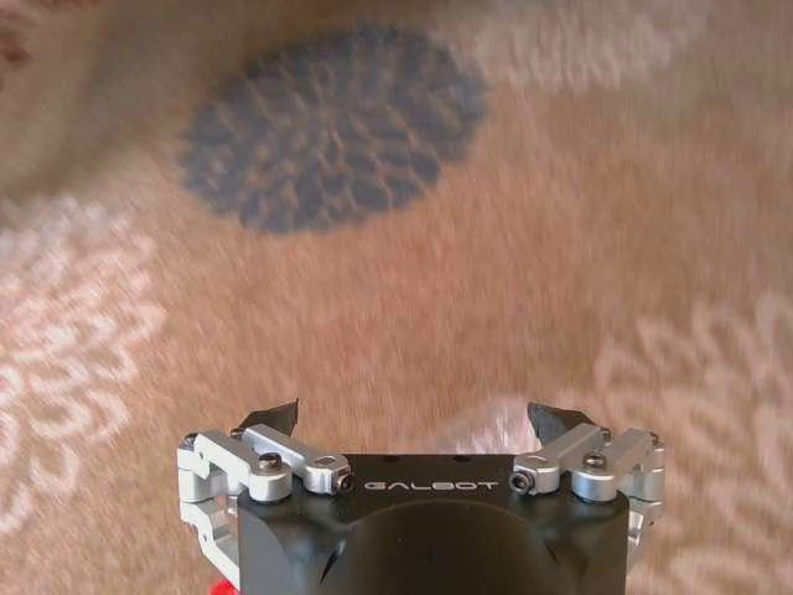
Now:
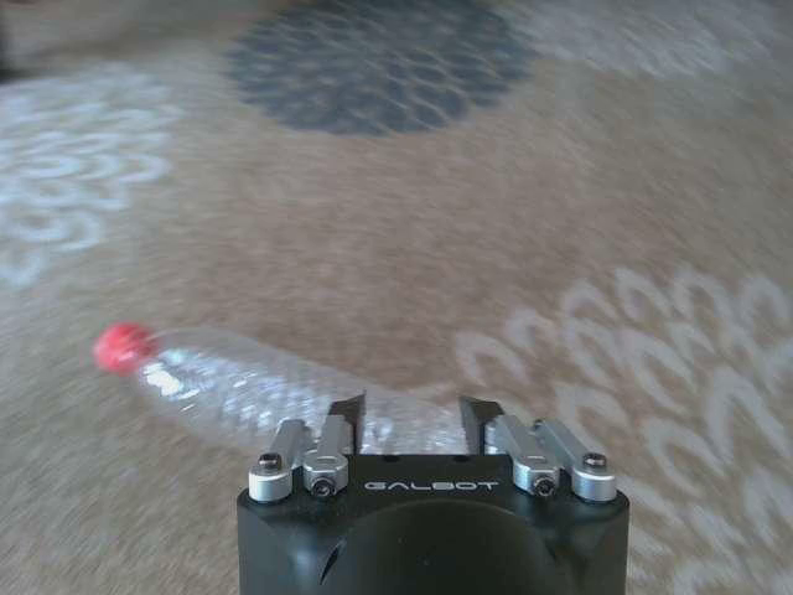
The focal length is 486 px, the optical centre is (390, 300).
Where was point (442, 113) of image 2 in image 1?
[418, 180]
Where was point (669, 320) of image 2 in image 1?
[701, 366]
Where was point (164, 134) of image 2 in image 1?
[146, 275]
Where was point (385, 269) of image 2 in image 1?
[420, 379]
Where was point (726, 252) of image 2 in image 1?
[732, 276]
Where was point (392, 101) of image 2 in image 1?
[362, 176]
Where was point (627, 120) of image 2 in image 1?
[598, 144]
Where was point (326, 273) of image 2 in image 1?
[364, 399]
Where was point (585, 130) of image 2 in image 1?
[561, 166]
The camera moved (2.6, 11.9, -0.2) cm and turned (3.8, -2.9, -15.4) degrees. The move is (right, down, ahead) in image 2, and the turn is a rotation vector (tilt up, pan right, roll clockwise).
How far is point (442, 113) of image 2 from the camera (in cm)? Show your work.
Same point in image 1: (418, 180)
Lens distortion: small
With the camera's turn undone = (418, 180) rotated by (-3.8, 2.9, 15.4) degrees = (468, 228)
Shift in y = 228 − 113 = 115 px
Pixels from centre = 228 − 300 = -72 px
Depth = (focal length × move down − pixels from centre × move ahead) ÷ shift = (486 × 11.9 − (-72) × (-0.2)) ÷ 115 = (5783.4 − 14.4) ÷ 115 = 5769 ÷ 115 = 50.2 cm
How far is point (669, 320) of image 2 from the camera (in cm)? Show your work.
Same point in image 1: (701, 366)
Lens distortion: small
With the camera's turn undone = (701, 366) rotated by (-3.8, 2.9, 15.4) degrees = (707, 490)
Shift in y = 490 − 320 = 170 px
Pixels from centre = 490 − 300 = 190 px
Depth = (focal length × move down − pixels from centre × move ahead) ÷ shift = (486 × 11.9 − 190 × (-0.2)) ÷ 170 = (5783.4 − (-38)) ÷ 170 = 5821.4 ÷ 170 = 34.2 cm
